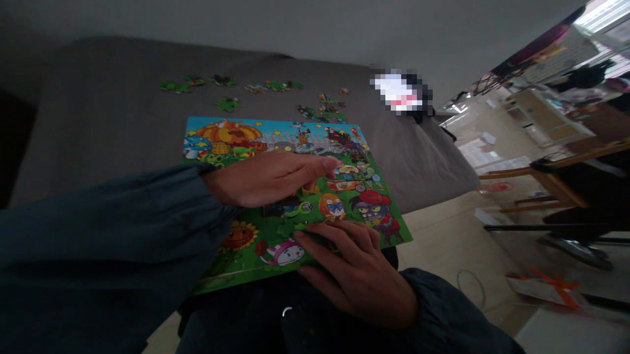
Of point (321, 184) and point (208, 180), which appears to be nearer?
point (208, 180)

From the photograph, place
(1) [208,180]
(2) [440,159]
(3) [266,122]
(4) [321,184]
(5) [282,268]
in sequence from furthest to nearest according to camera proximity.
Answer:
(2) [440,159], (3) [266,122], (4) [321,184], (5) [282,268], (1) [208,180]

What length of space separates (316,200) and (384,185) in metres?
0.129

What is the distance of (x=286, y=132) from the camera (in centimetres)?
27.6

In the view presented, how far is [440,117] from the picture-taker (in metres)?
1.298

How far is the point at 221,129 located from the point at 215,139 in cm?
2.5

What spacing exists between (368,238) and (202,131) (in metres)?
0.301

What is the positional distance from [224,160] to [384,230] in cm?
26.7

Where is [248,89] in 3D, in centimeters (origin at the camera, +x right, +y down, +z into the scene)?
(-13.2, -21.8, 29.4)

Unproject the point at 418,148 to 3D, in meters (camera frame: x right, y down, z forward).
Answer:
(0.223, -0.089, 0.356)

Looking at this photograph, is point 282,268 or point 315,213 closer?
point 282,268

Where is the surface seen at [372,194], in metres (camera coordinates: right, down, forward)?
(0.086, 0.036, 0.259)

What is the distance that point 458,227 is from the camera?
1.212 metres

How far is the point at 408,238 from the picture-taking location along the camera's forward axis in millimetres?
234

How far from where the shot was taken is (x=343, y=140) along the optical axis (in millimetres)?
303

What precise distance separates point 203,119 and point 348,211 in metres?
0.294

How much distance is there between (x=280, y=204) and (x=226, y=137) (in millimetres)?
161

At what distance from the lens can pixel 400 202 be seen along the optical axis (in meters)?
0.279

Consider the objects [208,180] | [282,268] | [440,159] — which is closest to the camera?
[208,180]

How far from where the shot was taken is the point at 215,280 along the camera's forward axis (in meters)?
0.159

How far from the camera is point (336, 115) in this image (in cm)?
33.6

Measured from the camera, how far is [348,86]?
15.35 inches

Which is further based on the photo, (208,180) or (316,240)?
(316,240)
